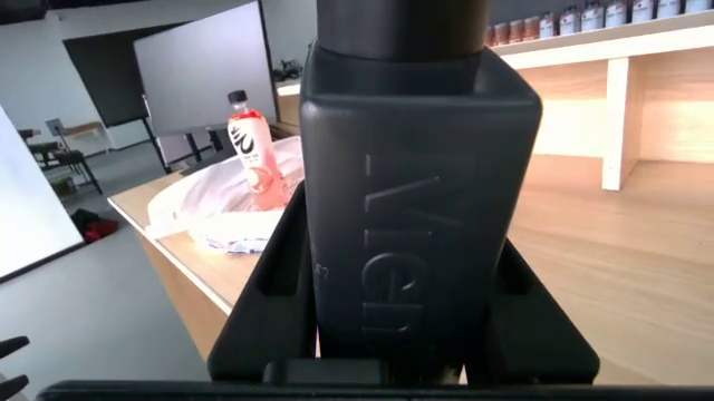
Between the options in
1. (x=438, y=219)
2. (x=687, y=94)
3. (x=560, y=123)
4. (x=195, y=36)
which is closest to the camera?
(x=438, y=219)

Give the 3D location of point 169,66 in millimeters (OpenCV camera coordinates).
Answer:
(-546, -391, 1045)

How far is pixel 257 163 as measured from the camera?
62.5 cm

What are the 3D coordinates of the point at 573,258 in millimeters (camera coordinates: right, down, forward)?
(212, 57, 353)

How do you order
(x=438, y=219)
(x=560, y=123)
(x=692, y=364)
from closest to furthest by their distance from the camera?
(x=438, y=219), (x=692, y=364), (x=560, y=123)

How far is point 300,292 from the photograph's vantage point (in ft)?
0.26

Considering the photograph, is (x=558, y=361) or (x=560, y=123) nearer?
(x=558, y=361)

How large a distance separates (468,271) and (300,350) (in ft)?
0.11

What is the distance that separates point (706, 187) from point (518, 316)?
0.48m

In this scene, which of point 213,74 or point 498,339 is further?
point 213,74

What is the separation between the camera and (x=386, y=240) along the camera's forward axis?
0.212 ft

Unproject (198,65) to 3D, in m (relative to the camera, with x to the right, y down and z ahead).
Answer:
(-0.440, -0.375, 0.997)

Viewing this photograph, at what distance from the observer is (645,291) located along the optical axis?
297 mm

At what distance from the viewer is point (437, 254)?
0.07 meters

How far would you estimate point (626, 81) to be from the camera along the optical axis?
0.40 metres

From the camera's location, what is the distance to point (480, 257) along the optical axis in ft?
0.22

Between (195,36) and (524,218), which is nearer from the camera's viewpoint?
(524,218)

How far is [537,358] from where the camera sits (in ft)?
0.22

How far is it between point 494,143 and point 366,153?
0.02 metres

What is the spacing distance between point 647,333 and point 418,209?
301mm

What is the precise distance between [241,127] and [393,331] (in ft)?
1.91

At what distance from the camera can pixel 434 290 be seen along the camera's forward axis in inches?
2.81
